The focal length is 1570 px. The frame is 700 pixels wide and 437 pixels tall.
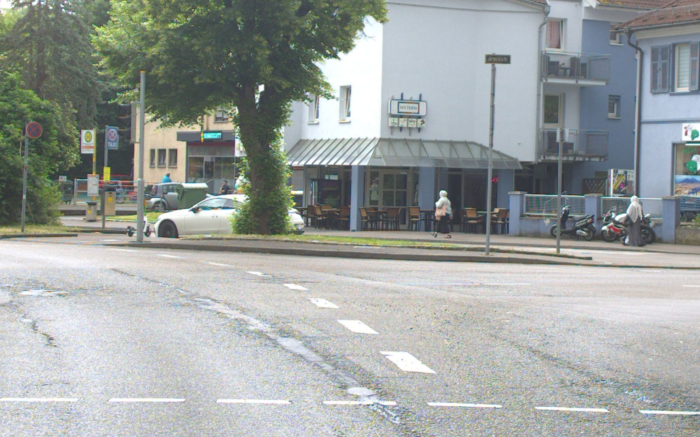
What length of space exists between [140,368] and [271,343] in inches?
86.6

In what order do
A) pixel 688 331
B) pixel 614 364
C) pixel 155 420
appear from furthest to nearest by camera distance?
1. pixel 688 331
2. pixel 614 364
3. pixel 155 420

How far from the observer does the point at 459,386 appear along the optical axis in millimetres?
11624

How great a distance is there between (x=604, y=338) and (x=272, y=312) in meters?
3.84

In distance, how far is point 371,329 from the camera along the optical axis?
1592 centimetres

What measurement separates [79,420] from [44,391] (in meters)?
1.34

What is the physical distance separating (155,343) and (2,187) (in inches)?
1174

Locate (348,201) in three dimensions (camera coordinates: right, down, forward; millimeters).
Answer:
(-48, -660, 63384)

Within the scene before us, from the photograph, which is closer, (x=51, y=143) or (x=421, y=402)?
(x=421, y=402)

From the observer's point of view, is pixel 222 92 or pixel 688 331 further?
pixel 222 92

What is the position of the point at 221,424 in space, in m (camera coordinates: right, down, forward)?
(-0.78, 1.24, 9.53)

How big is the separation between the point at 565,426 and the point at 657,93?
1811 inches

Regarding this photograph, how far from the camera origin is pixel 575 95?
60359 millimetres

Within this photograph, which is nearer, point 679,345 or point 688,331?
point 679,345

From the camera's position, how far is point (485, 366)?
43.3 feet

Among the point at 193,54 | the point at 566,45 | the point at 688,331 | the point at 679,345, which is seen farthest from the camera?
the point at 566,45

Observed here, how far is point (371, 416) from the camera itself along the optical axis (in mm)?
10086

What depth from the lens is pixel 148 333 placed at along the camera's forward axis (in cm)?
1517

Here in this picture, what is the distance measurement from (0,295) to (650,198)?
30495mm

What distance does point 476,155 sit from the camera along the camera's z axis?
190 ft

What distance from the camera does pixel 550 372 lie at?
12797 millimetres

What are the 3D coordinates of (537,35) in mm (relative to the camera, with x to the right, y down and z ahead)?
(6932, -6744, 58105)

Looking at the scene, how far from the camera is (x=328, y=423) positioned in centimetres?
967
